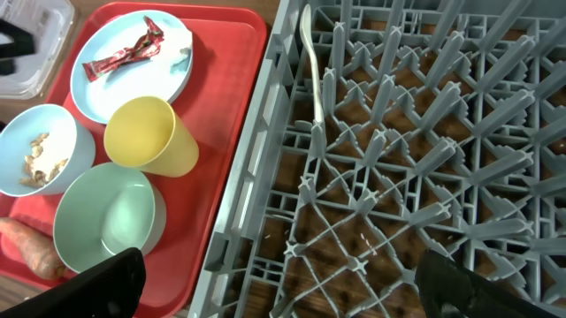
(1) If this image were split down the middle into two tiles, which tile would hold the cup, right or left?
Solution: Left
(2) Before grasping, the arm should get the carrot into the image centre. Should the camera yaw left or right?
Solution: Left
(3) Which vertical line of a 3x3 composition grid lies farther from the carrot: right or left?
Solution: Right
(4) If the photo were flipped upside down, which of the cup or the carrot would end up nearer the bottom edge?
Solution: The cup
